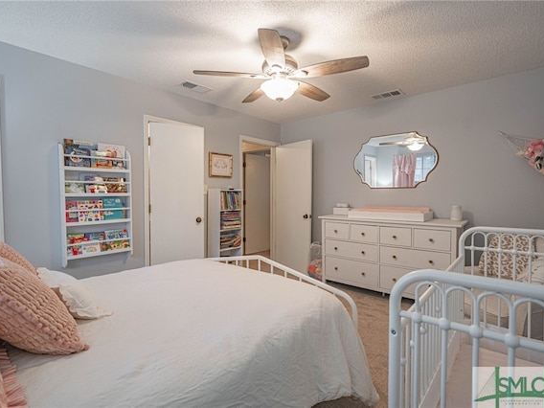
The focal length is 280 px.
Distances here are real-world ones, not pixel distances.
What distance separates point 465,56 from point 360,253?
6.96ft

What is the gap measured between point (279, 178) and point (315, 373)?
338 centimetres

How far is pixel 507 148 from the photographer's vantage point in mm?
2789

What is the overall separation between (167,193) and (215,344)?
2.28 metres

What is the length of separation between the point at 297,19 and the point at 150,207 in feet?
7.29

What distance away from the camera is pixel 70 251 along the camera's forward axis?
2.38 metres

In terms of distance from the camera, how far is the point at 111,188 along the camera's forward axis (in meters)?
2.59

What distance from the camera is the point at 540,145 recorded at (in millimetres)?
2451

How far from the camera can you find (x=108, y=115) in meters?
2.65

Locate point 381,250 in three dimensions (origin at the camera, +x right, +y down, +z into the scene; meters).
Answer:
(1.23, 0.52, 3.14)

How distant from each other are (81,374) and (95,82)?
263 centimetres

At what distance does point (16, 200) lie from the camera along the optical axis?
2.17m

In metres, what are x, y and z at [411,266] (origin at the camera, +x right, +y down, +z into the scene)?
(1.48, 0.67, 2.97)

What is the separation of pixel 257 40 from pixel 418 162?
7.69ft

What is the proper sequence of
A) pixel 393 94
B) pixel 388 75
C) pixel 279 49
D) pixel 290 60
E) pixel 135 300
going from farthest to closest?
pixel 393 94
pixel 388 75
pixel 290 60
pixel 279 49
pixel 135 300

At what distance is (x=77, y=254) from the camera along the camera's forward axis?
2.41 metres

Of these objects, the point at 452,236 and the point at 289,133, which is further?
the point at 289,133

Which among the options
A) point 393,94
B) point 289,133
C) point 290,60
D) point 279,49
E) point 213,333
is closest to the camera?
point 213,333

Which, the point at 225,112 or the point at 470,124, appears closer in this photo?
the point at 470,124

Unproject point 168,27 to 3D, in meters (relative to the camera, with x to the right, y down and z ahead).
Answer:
(-0.72, -1.22, 1.88)

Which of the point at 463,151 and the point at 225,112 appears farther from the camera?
the point at 225,112

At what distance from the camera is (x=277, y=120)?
429 centimetres

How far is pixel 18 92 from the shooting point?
2155mm
